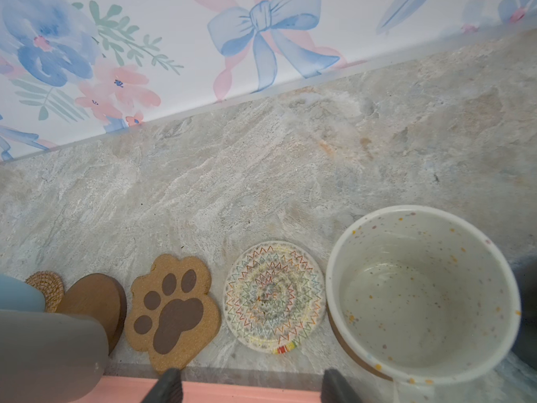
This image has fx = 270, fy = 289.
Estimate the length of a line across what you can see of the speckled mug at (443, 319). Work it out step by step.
True span ≈ 8.1 cm
Edges: (365, 362), (515, 281)
Span in pixels = √((515 - 365)² + (362 - 281)²) = 170 px
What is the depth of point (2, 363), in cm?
18.2
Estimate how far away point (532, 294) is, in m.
0.164
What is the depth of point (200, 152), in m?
0.385
